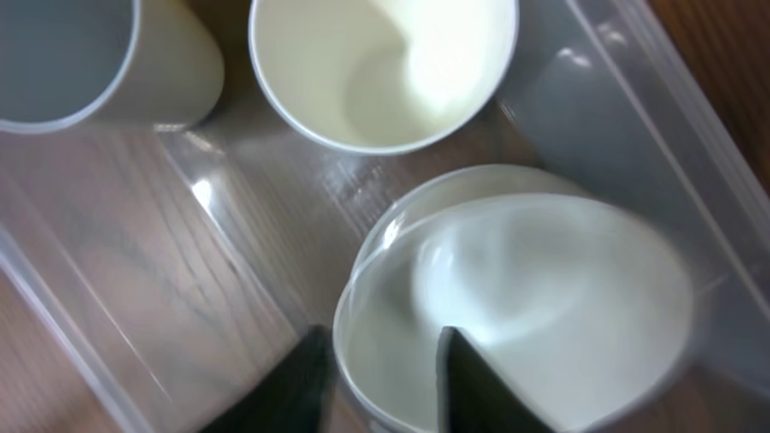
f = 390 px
How far must the end effector move forward until its tips are level with the white bowl @ (380, 70)? Answer in a sentence.
The remaining forward travel before the fingers are even with the white bowl @ (380, 70) is 13.9 centimetres.

How much up or down, in gripper terms, separates the jaws' aim from the white bowl @ (380, 70)? Answer in a sentence.
Aligning the fingers with the white bowl @ (380, 70), as seen in the wrist camera, takes a vertical move of 5.6 centimetres up.

